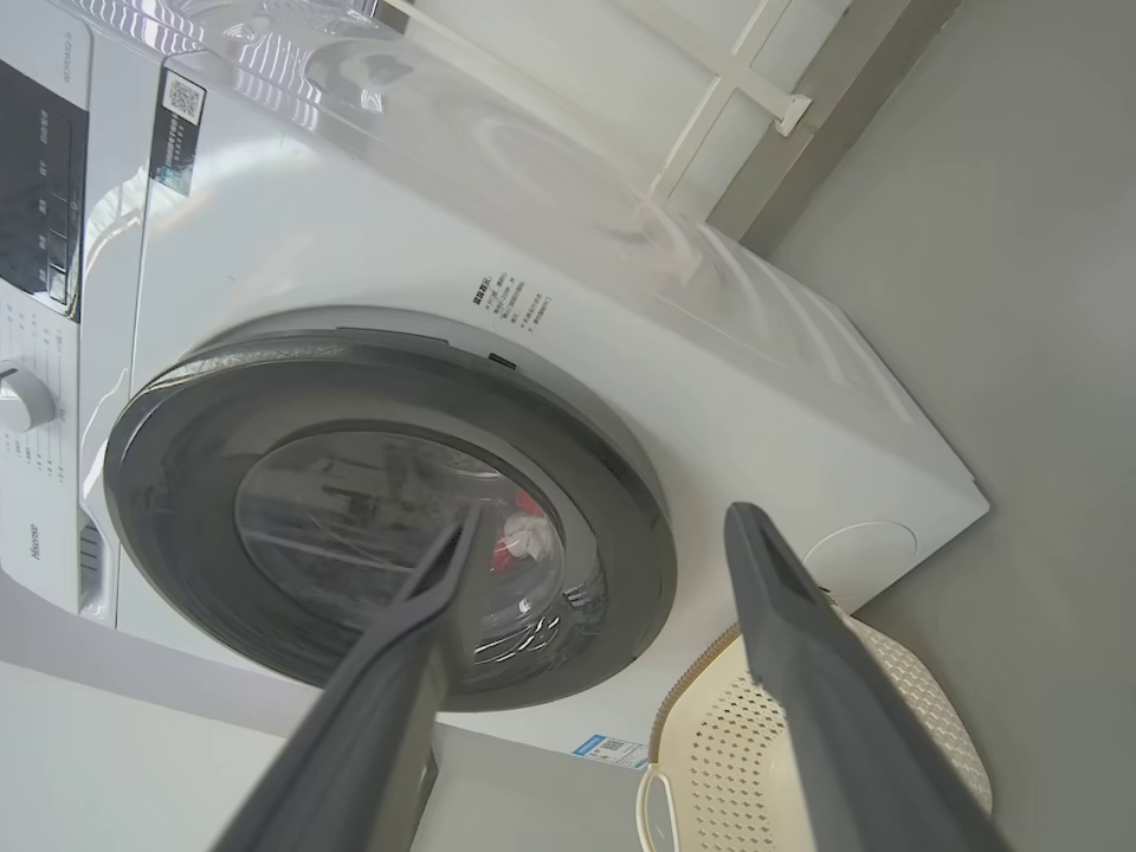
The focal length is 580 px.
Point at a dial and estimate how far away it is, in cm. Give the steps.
Position in the image: (12, 398)
Opposite edges: (1, 362), (27, 431)
Size in the image = sqrt((27 - 1)**2 + (431 - 362)**2) = 74 px
True size ~ 5.6 cm
Depth = focal length * true size / size in the image = 580 * 5.6 / 74 = 43.9 cm
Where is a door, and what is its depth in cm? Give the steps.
Position in the image: (191, 473)
Opposite edges: (117, 465), (676, 567)
Size in the image = sqrt((676 - 117)**2 + (567 - 465)**2) = 568 px
True size ~ 43.6 cm
Depth = focal length * true size / size in the image = 580 * 43.6 / 568 = 44.5 cm
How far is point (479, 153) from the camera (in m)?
0.462
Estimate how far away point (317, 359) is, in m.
0.362
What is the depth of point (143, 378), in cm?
42.7
